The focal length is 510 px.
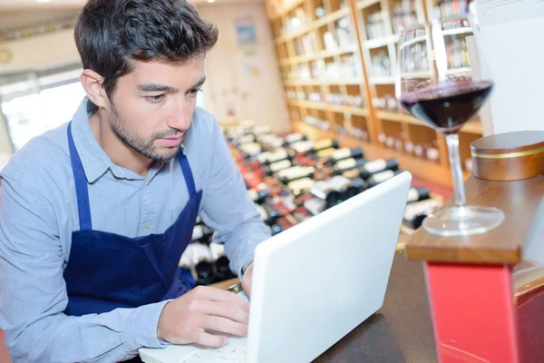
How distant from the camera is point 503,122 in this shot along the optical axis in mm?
1185

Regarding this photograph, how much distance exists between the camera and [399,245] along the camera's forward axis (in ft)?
4.20

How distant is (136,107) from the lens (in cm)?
124

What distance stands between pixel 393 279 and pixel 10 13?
8.44m

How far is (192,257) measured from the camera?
9.05 feet

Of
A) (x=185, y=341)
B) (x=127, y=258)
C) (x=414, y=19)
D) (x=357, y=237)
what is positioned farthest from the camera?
(x=414, y=19)

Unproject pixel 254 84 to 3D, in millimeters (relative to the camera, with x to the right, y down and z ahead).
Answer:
(-348, -1900, 10016)

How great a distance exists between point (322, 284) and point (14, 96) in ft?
27.9

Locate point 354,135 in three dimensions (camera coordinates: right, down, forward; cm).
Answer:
(115, -64, 714)

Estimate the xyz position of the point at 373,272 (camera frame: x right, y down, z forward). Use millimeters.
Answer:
(185, 166, 929)

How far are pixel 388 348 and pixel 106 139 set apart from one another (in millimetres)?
932

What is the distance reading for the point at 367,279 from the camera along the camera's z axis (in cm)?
93

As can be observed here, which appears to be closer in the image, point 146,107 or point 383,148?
point 146,107

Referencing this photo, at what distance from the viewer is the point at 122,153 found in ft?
4.60

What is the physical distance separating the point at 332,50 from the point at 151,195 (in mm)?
5998

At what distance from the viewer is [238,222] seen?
1609mm

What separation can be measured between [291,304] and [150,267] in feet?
2.58

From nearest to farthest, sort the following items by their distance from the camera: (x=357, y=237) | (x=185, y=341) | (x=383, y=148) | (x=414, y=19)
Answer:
(x=357, y=237) → (x=185, y=341) → (x=414, y=19) → (x=383, y=148)

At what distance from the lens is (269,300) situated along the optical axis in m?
0.71

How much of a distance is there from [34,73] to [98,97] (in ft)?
25.4

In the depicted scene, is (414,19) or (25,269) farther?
(414,19)

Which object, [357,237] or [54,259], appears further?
[54,259]

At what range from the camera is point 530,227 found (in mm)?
611
